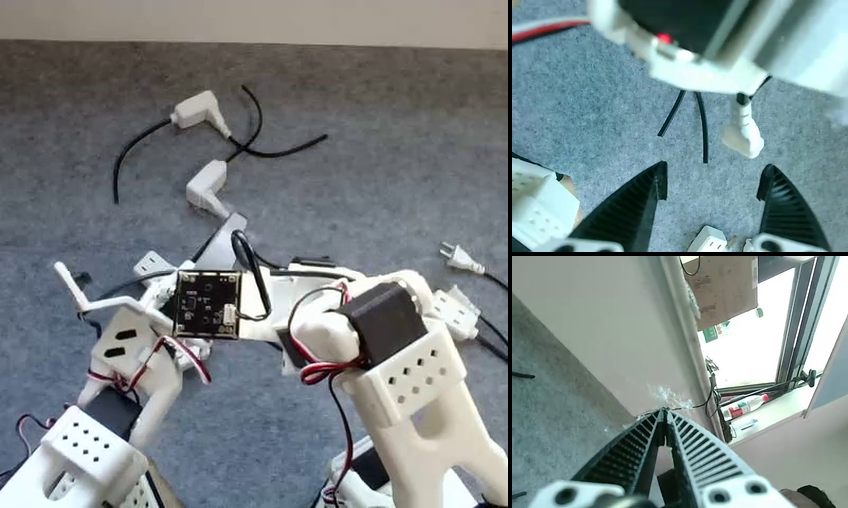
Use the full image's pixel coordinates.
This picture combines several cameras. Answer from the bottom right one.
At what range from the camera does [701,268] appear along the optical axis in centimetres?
42.9

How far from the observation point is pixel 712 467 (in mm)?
87

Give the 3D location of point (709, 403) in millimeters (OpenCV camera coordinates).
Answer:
(95, 70, 764)

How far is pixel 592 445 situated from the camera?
1.381ft

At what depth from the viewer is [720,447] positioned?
9.6 cm

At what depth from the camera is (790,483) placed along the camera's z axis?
4.484ft

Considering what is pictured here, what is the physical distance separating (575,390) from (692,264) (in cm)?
31.4

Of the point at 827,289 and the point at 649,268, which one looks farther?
the point at 827,289

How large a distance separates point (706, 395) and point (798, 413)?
19.15 inches

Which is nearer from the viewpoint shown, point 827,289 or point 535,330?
point 535,330

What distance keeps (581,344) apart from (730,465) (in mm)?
469

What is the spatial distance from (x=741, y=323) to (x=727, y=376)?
25.1cm

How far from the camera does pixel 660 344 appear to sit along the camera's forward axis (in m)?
0.541

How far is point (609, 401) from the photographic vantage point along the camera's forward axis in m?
0.600

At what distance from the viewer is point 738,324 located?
2.296 feet

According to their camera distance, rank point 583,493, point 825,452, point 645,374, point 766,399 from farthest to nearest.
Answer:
point 825,452, point 766,399, point 645,374, point 583,493

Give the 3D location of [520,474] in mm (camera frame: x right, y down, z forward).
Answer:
(-163, 94, 241)
